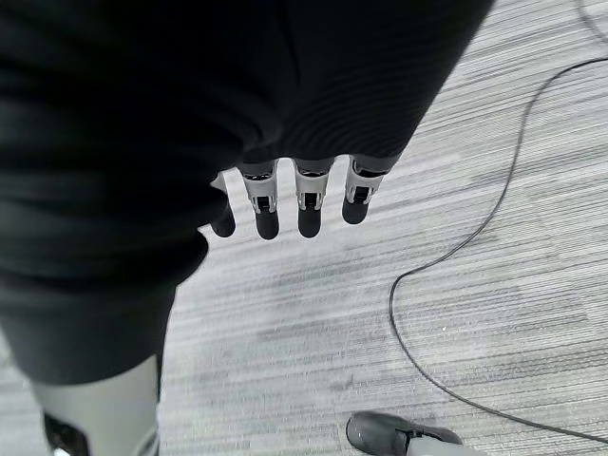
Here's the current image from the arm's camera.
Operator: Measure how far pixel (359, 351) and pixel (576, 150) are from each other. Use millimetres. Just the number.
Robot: 589
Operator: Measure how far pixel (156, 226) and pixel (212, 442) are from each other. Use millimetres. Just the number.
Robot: 739
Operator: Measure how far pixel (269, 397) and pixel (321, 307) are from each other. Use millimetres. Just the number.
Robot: 214
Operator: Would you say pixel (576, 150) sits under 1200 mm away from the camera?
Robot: Yes.
